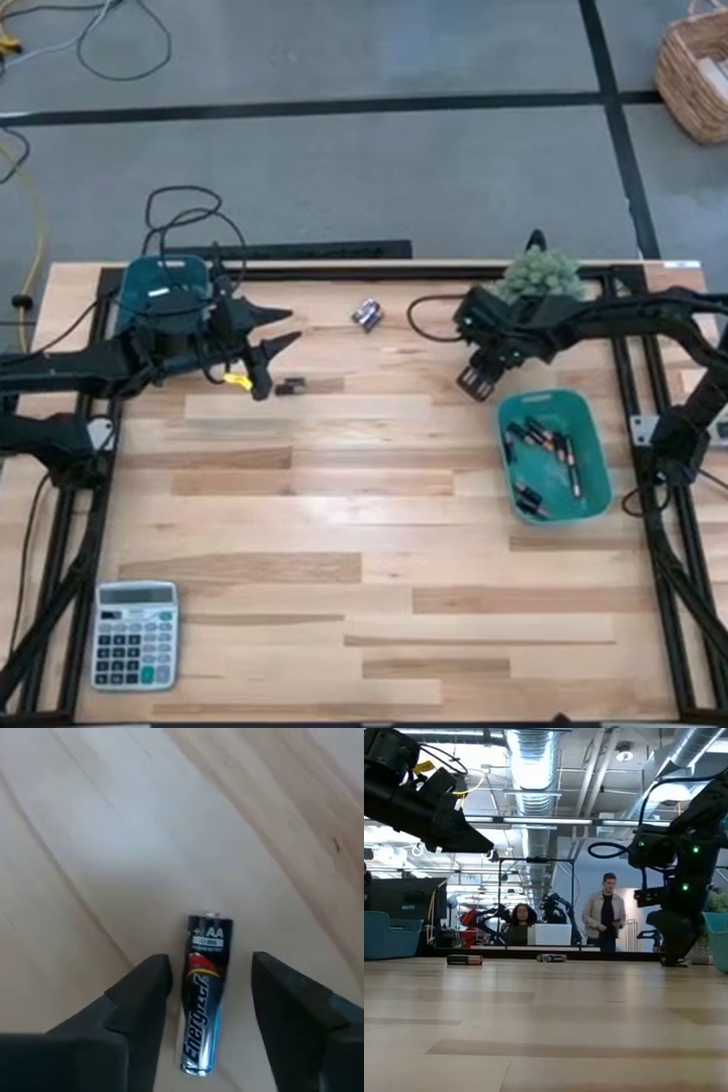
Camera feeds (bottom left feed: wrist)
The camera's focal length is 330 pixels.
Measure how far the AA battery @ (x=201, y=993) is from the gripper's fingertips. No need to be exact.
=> 0.02 metres
